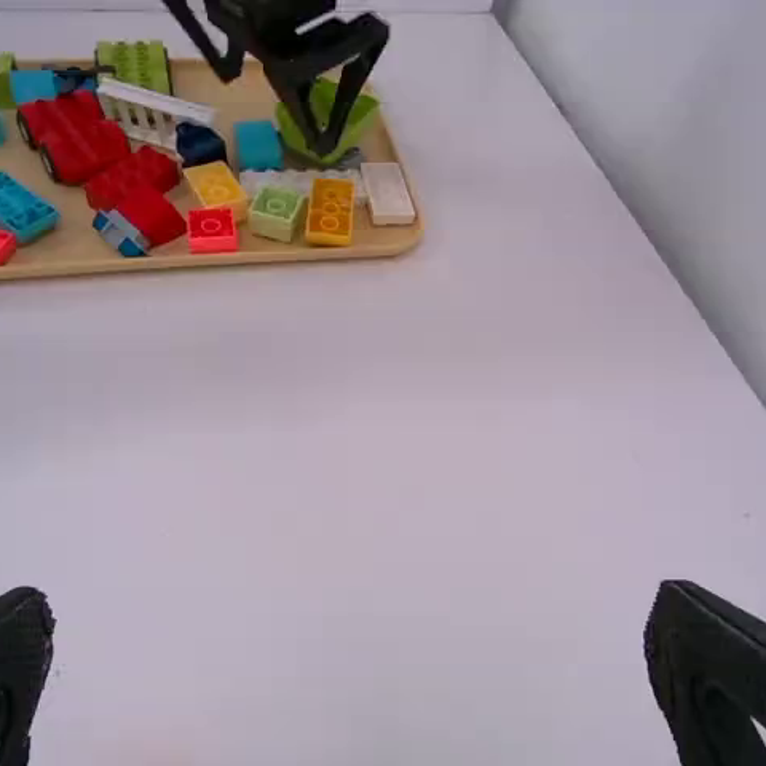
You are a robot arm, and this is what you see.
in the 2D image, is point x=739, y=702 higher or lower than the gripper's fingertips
lower
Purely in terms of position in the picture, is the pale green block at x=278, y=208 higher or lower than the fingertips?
higher
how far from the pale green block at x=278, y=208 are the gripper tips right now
approx. 39.9 centimeters
